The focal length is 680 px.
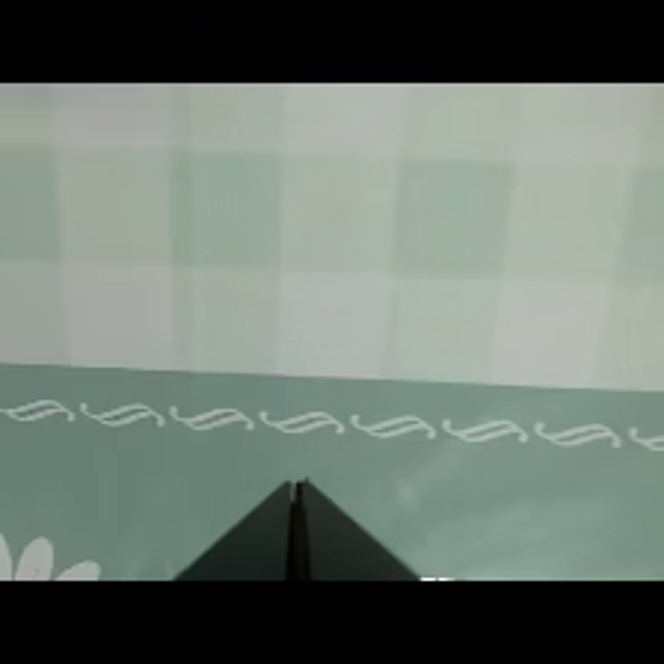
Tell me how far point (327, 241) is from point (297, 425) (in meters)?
0.07

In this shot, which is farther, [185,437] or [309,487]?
[185,437]

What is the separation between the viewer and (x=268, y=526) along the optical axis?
15.9cm

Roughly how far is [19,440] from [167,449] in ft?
0.20

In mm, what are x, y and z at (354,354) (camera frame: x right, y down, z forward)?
(25, -6, 260)

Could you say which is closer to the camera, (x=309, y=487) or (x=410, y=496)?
(x=309, y=487)

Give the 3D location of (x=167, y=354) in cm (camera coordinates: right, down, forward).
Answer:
(-4.7, -0.6, 26.4)

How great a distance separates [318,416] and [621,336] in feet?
0.38

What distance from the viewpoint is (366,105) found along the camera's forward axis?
235 mm

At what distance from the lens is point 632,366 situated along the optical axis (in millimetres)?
256

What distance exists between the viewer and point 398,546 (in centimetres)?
28.5

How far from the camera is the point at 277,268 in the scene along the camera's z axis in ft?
0.83

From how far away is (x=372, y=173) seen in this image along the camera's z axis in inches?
9.48

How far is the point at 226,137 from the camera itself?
240mm

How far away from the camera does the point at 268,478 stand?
27.9cm

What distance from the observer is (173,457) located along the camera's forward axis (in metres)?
0.28

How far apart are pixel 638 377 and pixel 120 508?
0.21 metres

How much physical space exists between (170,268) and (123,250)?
0.02m

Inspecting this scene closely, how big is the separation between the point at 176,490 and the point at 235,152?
13.7cm

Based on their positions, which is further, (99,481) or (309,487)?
(99,481)

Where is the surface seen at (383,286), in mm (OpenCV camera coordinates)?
(35, -31, 252)
